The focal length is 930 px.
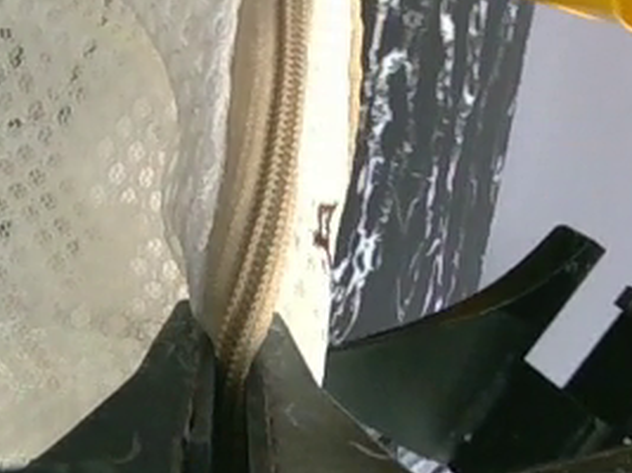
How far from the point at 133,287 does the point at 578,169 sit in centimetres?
68.2

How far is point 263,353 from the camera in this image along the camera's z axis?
0.117 meters

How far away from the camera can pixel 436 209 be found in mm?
655

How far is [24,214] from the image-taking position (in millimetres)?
153

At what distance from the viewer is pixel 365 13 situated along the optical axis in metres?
0.484

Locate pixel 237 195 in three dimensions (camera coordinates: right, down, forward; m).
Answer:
(-0.010, -0.005, 0.119)

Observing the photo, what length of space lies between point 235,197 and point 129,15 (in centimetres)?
5.0

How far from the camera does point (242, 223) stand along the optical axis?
119mm

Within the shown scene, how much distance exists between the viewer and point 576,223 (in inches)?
31.24

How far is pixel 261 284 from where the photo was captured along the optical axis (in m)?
0.120

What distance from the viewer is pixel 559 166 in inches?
31.13

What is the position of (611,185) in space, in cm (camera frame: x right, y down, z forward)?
(24.2, -4.2, 77.5)

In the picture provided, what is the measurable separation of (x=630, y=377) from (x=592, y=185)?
49.2 centimetres

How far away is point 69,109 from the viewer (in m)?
0.152

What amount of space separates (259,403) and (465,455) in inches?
9.97

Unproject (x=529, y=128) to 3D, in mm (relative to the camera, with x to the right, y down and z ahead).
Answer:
(177, -91, 785)
